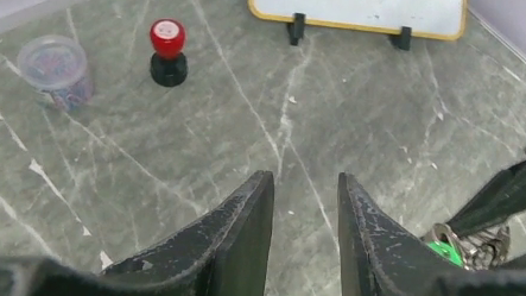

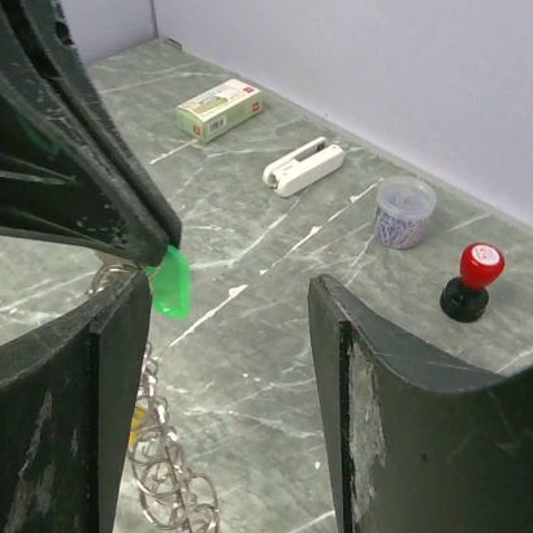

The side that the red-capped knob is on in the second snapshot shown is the right.
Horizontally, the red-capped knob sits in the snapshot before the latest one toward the left.
